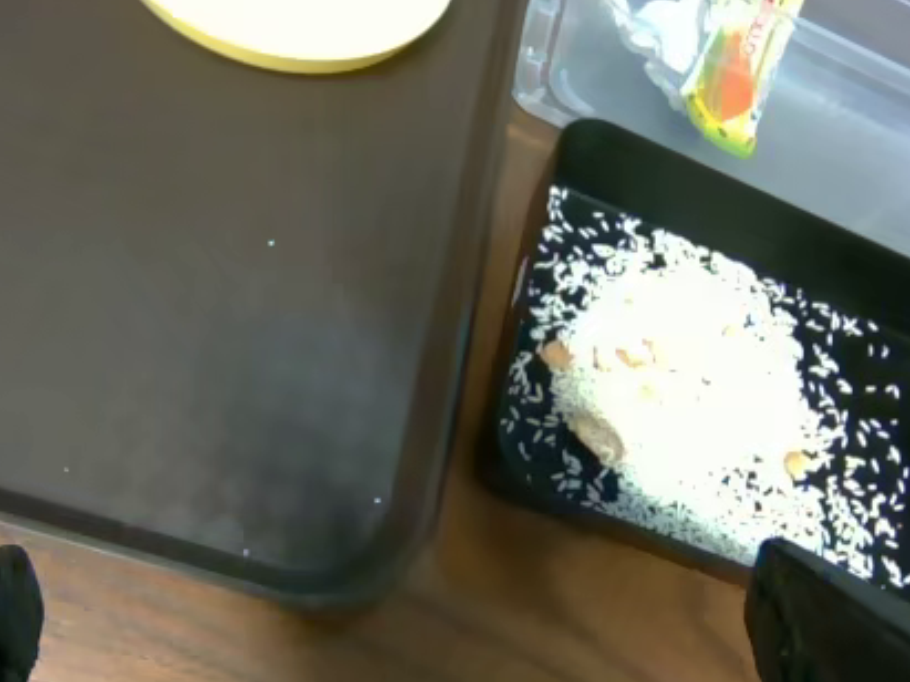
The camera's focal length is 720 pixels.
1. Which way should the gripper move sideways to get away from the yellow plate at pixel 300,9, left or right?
right
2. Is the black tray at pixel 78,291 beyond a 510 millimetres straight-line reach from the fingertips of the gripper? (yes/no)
no
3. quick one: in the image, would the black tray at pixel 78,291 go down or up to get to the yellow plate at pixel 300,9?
up
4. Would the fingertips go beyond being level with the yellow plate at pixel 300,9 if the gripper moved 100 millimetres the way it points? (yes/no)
no
